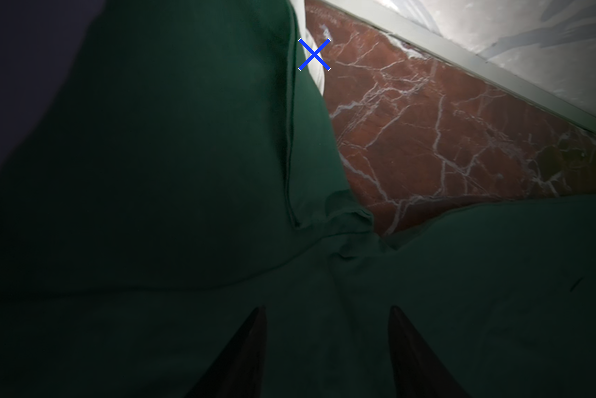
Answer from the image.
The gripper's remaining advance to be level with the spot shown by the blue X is 5 inches.
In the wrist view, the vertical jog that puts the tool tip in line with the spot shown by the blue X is 4 inches up.
